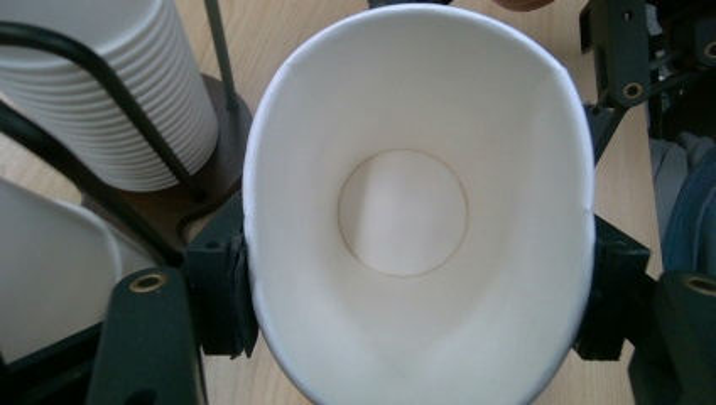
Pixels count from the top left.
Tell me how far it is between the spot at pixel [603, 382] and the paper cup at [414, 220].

172 millimetres

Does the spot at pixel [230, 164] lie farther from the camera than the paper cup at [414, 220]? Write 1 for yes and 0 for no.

1

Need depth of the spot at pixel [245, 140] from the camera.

226 millimetres

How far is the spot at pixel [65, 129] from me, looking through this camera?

154 millimetres

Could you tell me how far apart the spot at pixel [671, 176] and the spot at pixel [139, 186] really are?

375 millimetres

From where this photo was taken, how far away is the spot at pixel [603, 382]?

204 millimetres

